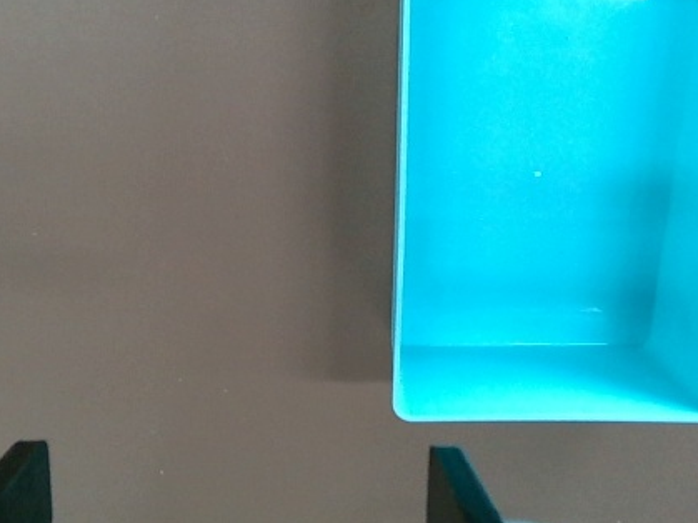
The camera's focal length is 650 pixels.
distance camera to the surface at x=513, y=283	56 centimeters.
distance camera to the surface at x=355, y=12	48 centimeters.
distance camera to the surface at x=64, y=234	53 centimeters.
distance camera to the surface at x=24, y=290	54 centimeters.
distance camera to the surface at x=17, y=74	48 centimeters.
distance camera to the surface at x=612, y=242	55 centimeters.
